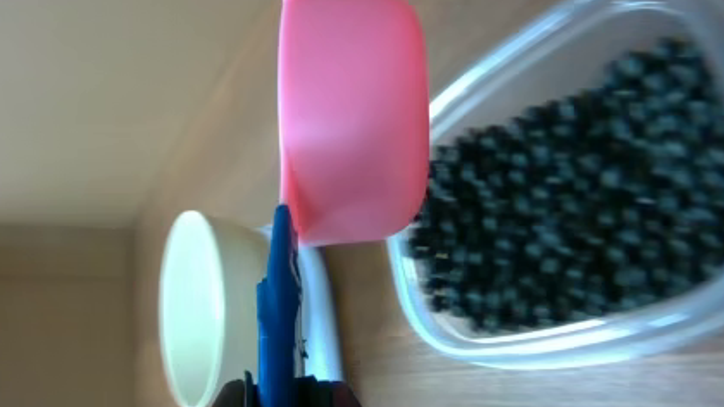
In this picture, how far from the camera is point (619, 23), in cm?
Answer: 20.3
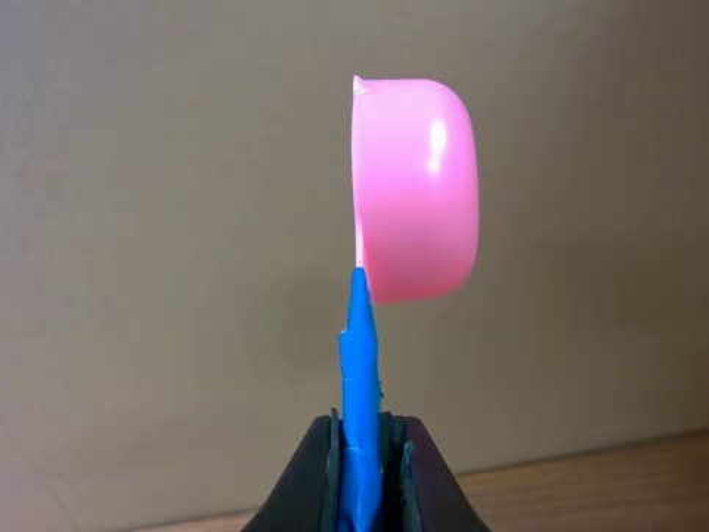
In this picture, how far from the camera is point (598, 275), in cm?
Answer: 38.6
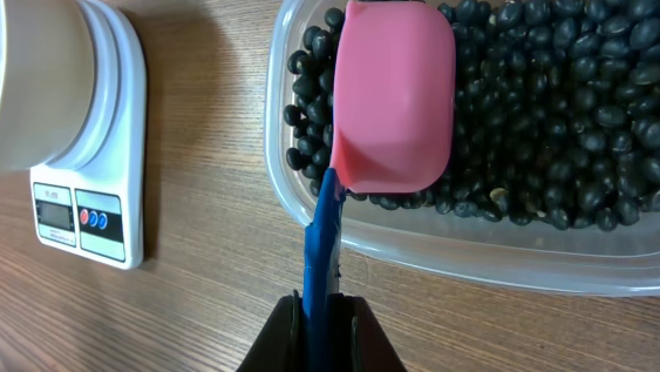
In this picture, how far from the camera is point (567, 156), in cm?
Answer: 14.7
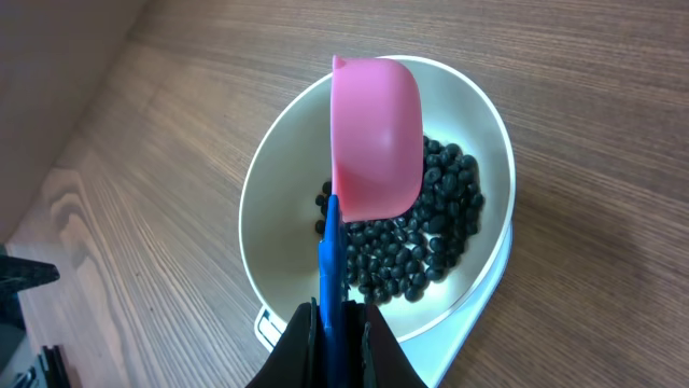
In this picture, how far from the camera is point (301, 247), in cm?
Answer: 25.6
